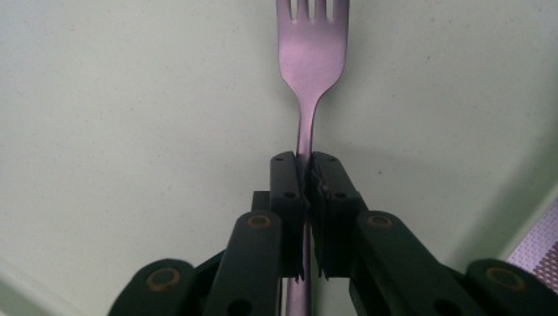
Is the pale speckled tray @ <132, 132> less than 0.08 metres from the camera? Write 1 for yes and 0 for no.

0

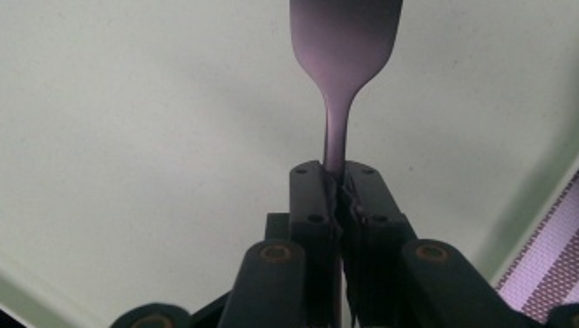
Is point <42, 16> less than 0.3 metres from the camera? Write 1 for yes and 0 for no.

1

